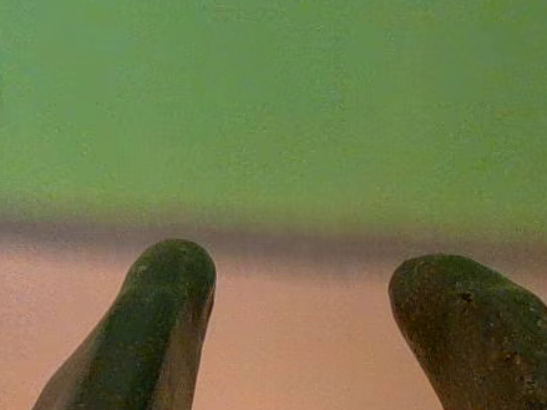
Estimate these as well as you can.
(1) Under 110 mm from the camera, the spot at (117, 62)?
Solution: No.
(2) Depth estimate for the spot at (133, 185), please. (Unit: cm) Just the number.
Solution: 26.5
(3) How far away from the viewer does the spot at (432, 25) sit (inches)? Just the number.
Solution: 7.4
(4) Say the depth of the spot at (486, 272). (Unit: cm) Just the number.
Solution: 8.1
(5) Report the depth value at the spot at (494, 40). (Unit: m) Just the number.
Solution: 0.185
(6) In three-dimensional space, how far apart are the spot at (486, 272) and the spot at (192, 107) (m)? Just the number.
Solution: 0.173
